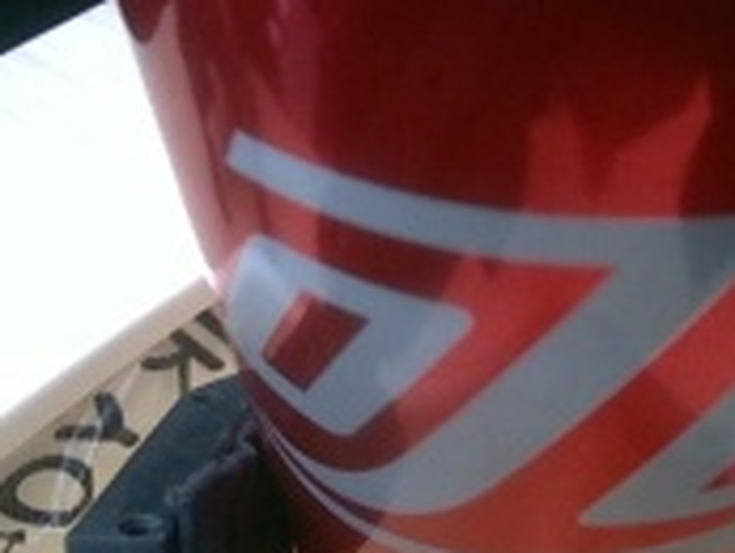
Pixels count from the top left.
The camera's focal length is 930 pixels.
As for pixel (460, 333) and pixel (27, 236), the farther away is pixel (27, 236).
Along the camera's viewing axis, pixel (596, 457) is 2.3 in out.
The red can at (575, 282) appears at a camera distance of 2.0 in.
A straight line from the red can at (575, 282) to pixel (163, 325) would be 5.0 in long.
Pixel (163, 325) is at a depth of 6.6 in.
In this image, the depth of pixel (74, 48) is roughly 20.8 in.
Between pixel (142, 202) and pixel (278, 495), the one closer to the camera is pixel (278, 495).
